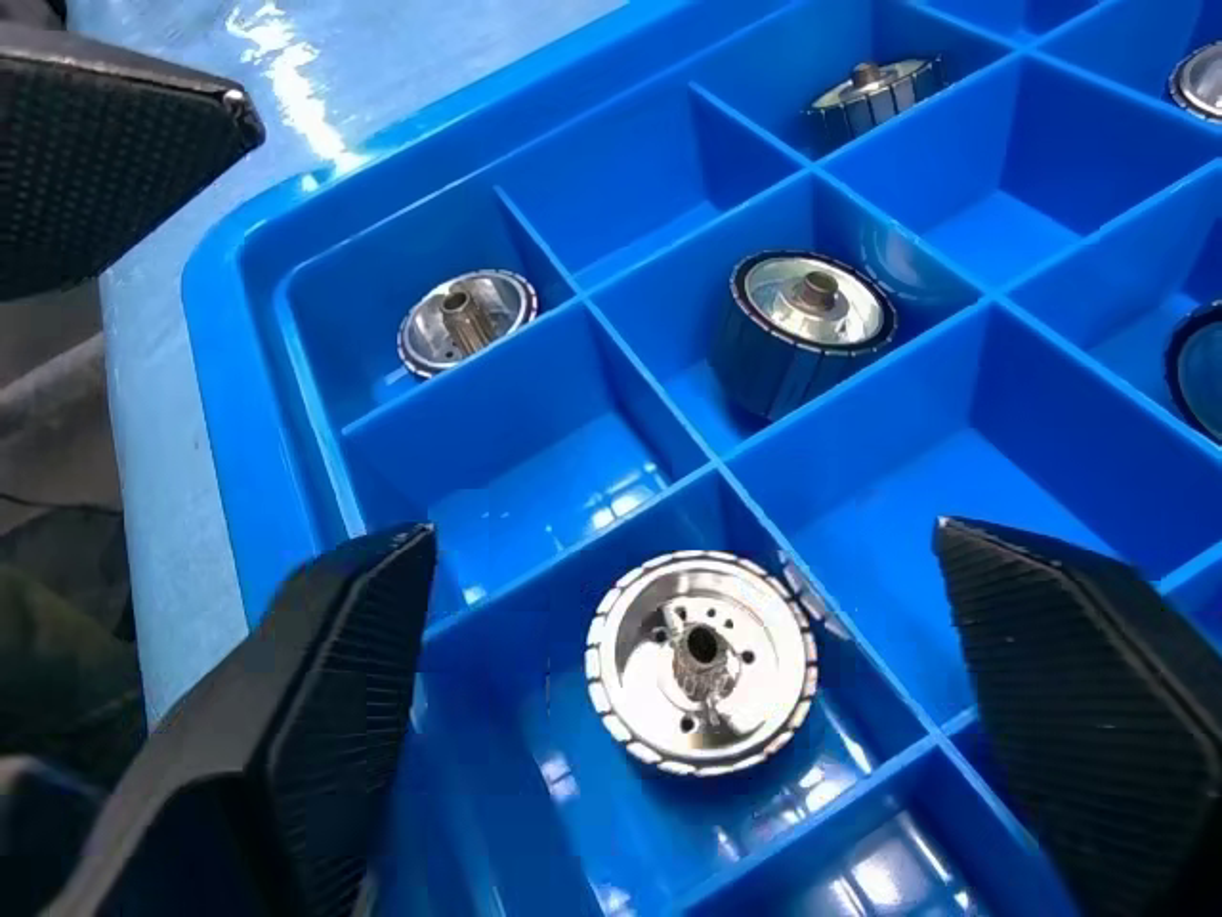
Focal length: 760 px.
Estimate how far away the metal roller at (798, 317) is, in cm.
15.8
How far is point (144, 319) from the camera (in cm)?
24.6
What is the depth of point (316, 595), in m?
0.076
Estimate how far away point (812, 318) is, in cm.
15.3
